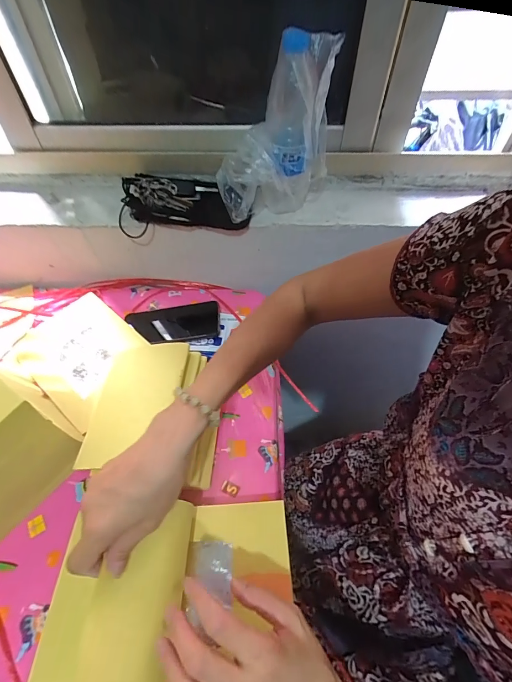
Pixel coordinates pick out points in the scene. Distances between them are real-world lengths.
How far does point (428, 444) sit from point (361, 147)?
1.722 ft

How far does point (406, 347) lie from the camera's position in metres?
0.81

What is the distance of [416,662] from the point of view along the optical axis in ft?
1.22

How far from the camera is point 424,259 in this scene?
0.28 metres

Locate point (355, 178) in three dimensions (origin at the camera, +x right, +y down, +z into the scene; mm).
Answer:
(171, -280, 586)

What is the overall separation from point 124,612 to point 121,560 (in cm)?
3.9

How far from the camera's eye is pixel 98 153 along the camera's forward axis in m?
0.58

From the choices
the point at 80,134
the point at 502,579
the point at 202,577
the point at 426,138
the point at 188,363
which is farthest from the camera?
the point at 426,138

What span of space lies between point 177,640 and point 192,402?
0.576 feet

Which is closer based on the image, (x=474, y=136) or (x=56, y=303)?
(x=56, y=303)

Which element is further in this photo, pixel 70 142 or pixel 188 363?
pixel 70 142

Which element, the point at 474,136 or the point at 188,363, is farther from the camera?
the point at 474,136

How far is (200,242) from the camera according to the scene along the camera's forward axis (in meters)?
0.58

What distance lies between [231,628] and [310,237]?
0.51 meters

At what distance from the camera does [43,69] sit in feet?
1.75

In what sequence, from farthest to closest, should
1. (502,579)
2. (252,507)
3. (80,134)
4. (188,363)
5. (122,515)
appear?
(80,134), (188,363), (252,507), (122,515), (502,579)

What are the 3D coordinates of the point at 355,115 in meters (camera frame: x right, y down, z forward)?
(0.156, -0.351, 0.531)

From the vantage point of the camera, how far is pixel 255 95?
586 mm

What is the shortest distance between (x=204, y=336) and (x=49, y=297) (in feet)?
1.06

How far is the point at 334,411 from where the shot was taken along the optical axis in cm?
106.8

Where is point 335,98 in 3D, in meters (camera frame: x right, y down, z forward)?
(0.113, -0.347, 0.486)

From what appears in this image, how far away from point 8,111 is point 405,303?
26.11 inches

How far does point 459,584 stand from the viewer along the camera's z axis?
25.8 centimetres
